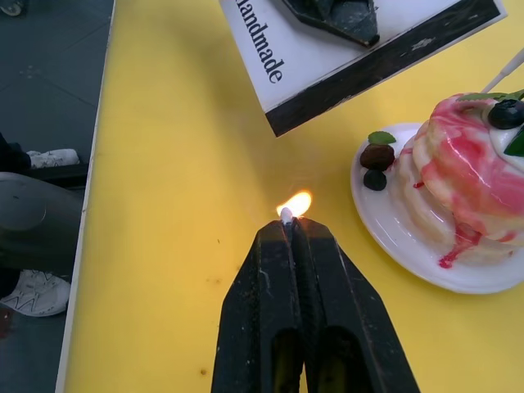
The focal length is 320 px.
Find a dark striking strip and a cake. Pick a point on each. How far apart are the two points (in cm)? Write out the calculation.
Dark striking strip: pixel (453, 22), depth ≈ 10.8 cm
Cake: pixel (457, 187), depth ≈ 15.4 cm
Offset across the image ≈ 6.3 cm
Depth offset = 15.4 - 10.8 = 4.6 cm
Total distance = √(offset across the image² + depth offset²) = √(6.3² + 4.6²) = 7.8 cm
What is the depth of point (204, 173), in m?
0.201
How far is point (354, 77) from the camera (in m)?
0.118
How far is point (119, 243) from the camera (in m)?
0.173
